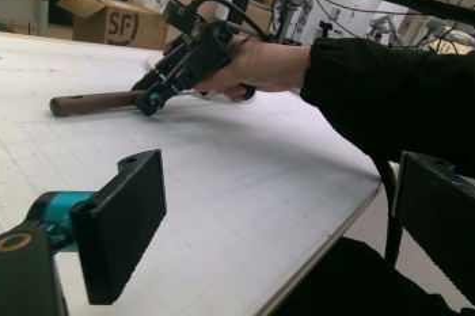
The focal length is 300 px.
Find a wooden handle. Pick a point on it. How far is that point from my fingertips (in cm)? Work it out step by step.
Where the fingertips would meet: pixel (276, 172), depth: about 11.4 cm
Wooden handle: pixel (76, 105), depth: about 29.3 cm
Forward = object depth - fingertip depth = 29.3 - 11.4 = 17.9 cm
Right of the fingertips: about -18.4 cm
Down from the fingertips: about -5.6 cm
Straight-line distance = sqrt(forward^2 + right^2 + down^2) = sqrt(17.9^2 + (-18.4)^2 + (-5.6)^2) = 26.3 cm
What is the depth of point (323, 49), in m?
0.35
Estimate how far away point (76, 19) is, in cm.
175.3
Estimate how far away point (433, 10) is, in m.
0.95
